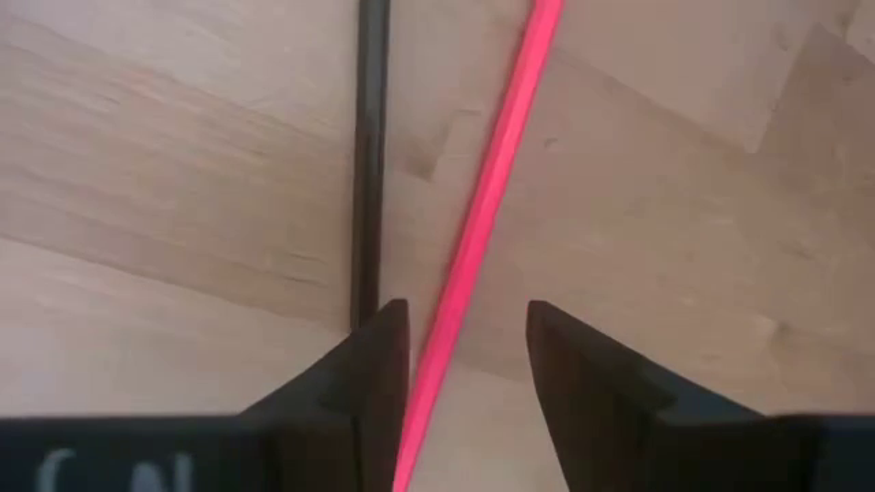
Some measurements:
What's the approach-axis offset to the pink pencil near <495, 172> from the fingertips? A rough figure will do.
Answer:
About 0.03 metres, forward only.
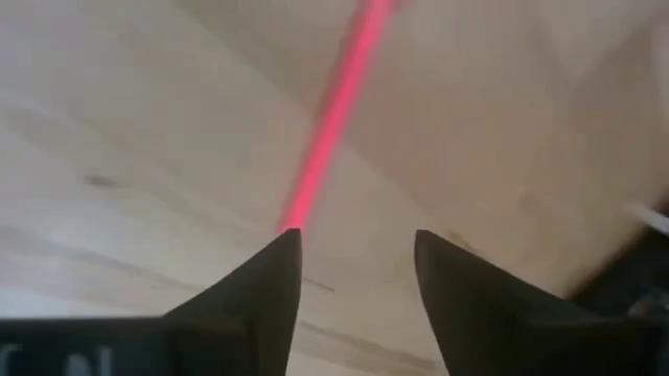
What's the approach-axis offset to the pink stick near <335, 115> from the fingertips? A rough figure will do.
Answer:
About 0.04 metres, forward only.
